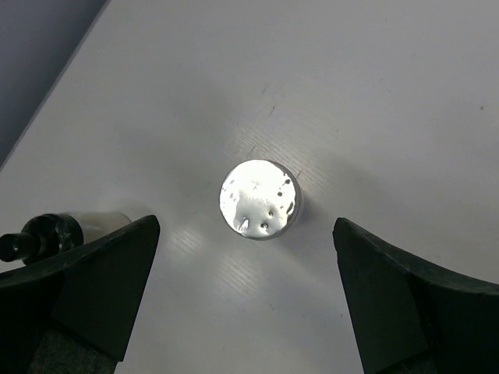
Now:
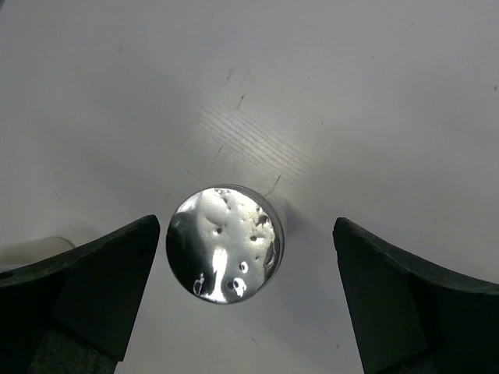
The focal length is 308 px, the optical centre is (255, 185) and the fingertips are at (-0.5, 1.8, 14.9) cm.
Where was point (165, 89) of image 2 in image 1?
[212, 99]
